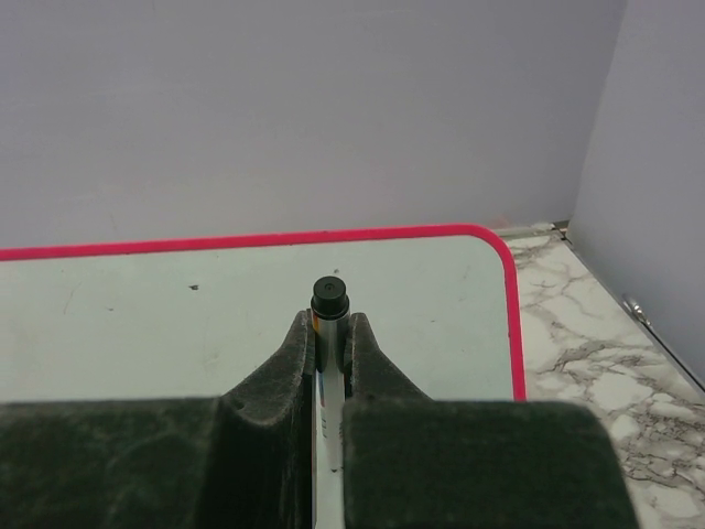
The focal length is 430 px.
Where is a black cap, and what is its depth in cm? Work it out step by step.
Position in the image: (328, 302)
Opposite edges: (329, 277), (329, 319)
Size in the image = 319 − 277 = 42 px
Physical size ≈ 1.1 cm
Depth = focal length × physical size / size in the image = 430 × 1.1 / 42 = 11.3 cm
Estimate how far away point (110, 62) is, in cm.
48.6
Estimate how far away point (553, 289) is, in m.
0.535
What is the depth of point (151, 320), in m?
0.209
